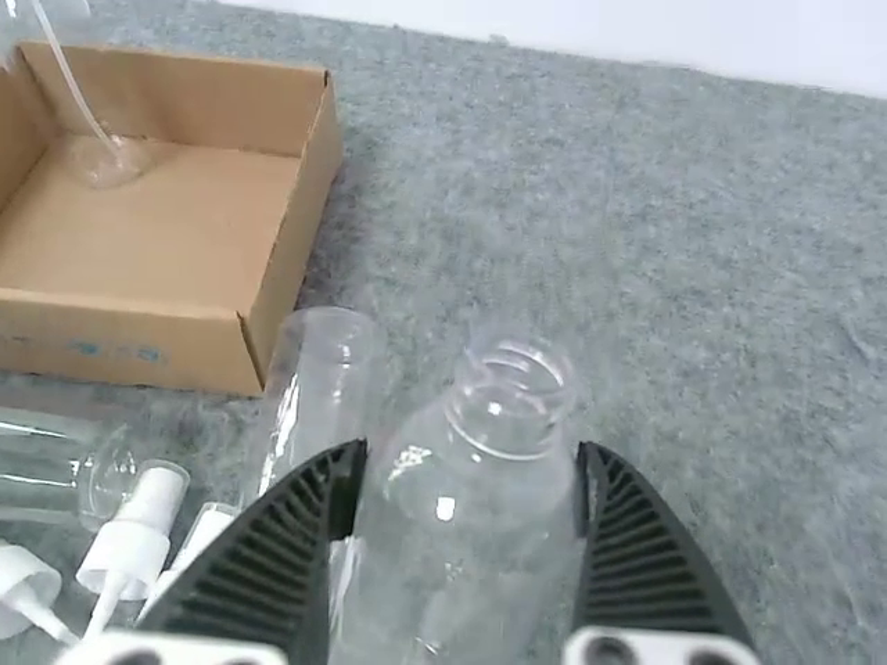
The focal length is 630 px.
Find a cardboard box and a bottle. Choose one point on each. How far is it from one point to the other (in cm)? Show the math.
Cardboard box: at (155, 280), depth ≈ 26.0 cm
Bottle: at (69, 470), depth ≈ 21.6 cm
Difference in the image plane ≈ 6.9 cm
Depth difference = 26.0 - 21.6 = 4.4 cm
Total distance = sqrt(difference in the image plane^2 + depth difference^2) = sqrt(6.9^2 + 4.4^2) = 8.2 cm
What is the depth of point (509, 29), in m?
0.356
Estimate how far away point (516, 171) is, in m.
0.308
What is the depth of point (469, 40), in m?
0.363
